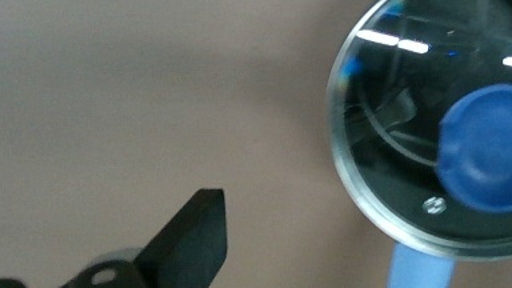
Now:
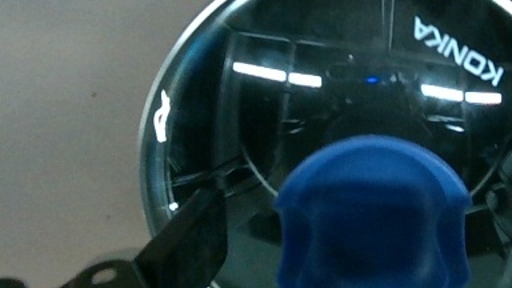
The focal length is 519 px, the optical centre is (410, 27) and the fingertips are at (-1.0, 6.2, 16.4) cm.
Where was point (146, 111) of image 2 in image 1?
[336, 63]
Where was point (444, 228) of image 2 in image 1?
out of view
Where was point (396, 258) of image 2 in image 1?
out of view
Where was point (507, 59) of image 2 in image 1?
out of view
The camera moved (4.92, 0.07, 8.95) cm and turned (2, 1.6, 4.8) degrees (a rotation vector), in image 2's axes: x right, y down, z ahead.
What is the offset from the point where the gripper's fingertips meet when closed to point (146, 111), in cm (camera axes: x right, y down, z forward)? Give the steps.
In image 1: (336, 63)
Lens distortion: small
Corrected for the turn = (336, 63) rotated by (-2, -1.6, -4.8) degrees = (325, 88)
Shift in x = 325 - 146 = 179 px
Pixels from centre = 325 - 410 = -85 px
Depth = (focal length × move right - pixels from centre × move ahead) / shift = (519 × 4.92 - (-85) × 8.95) / 179 = (2553.48 - (-760.75)) / 179 = 3314.23 / 179 = 18.5 cm
Right of the camera = (x - centre x) × depth / focal length = (146 - 410) × 18.5 / 519 = -9.4 cm
Down from the camera = (y - centre y) × depth / focal length = (111 - 27) × 18.5 / 519 = 3.0 cm
From the fingertips = (right, down, depth) - fingertips = (-9.4, 3.0, 18.5) - (-1.0, 6.2, 16.4) = (-8.4, -3.2, 2.1) cm
Between the fingers? no
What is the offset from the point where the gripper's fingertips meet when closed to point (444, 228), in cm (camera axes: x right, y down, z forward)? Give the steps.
In image 1: out of view, so can't triangulate
Estimated depth ≈ 14.5 cm
Right of the camera = (x - centre x) × depth / focal length = (444 - 410) × 14.5 / 519 = 0.9 cm
Down from the camera = (y - centre y) × depth / focal length = (228 - 27) × 14.5 / 519 = 5.6 cm
From the fingertips = (right, down, depth) - fingertips = (0.9, 5.6, 14.5) - (-1.0, 6.2, 16.4) = (1.9, -0.6, -1.9) cm
Between the fingers? yes
